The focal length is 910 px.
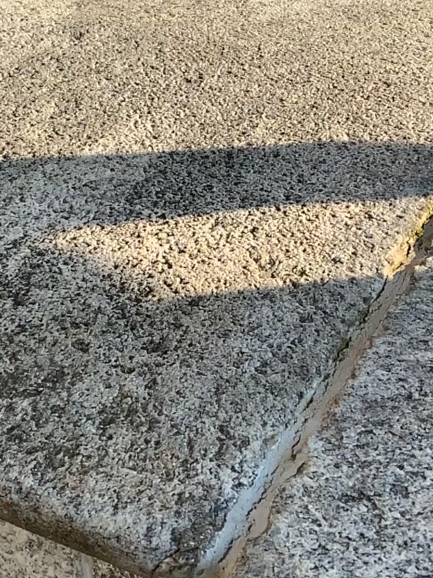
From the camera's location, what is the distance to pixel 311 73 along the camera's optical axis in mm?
1018

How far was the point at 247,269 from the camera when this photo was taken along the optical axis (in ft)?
2.23

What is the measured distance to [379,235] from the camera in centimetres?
72

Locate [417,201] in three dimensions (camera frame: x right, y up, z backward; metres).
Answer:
(0.17, 0.07, -0.77)

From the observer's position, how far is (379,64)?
104 centimetres

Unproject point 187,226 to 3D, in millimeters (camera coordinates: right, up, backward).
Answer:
(-24, 51, -739)

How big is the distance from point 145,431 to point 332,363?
0.13 m

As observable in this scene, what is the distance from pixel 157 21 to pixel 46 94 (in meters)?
0.28

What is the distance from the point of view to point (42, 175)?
2.71ft

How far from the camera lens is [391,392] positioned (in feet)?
1.85

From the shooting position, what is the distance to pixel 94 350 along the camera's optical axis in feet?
1.99

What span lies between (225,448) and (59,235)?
0.92 ft

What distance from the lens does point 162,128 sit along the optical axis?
2.96ft

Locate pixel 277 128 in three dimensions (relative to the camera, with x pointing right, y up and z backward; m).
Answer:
(0.06, 0.16, -0.89)

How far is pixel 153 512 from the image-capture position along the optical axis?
49 centimetres
